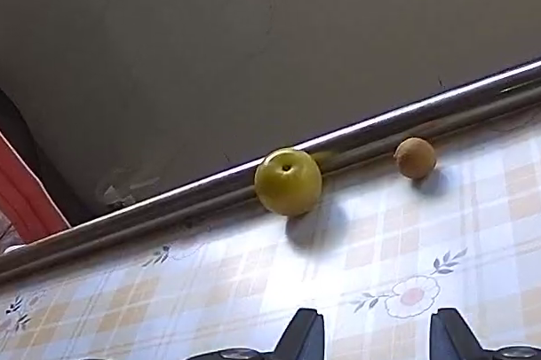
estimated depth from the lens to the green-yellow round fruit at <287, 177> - 44.8 cm
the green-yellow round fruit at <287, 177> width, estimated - 4.7 cm
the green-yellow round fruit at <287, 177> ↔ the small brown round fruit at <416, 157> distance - 8.9 cm
